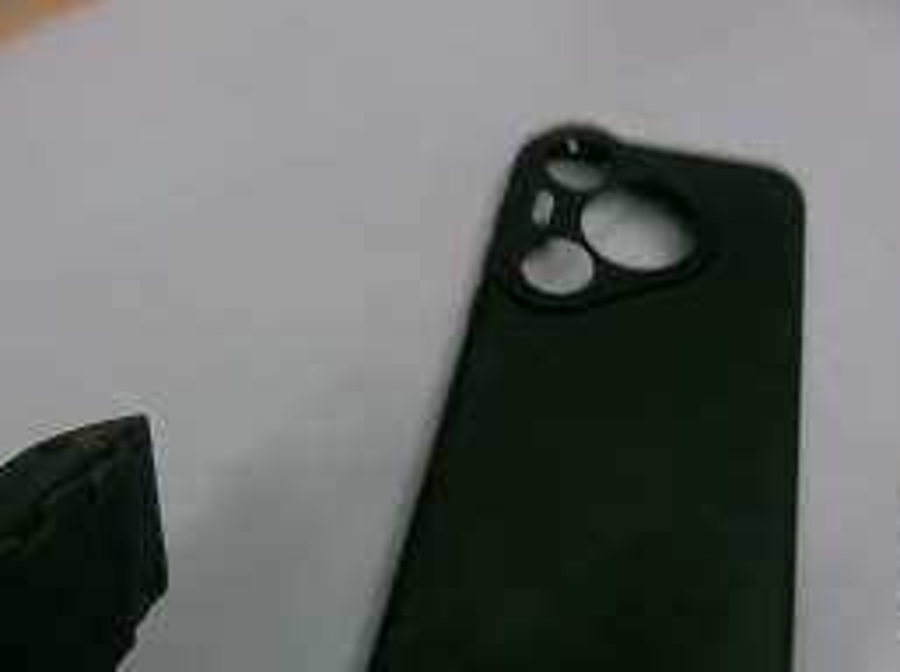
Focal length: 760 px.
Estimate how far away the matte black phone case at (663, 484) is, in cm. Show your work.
True span ≈ 7.5 cm
Endpoints: (438, 426), (794, 519)
Span in pixels = sqrt((794 - 438)^2 + (519 - 426)^2) = 368 px
Distance = focal length * true span / span in pixels = 760 * 7.5 / 368 = 15.5 cm
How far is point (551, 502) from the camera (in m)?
0.155
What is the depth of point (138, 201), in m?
0.206
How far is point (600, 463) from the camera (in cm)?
15.9
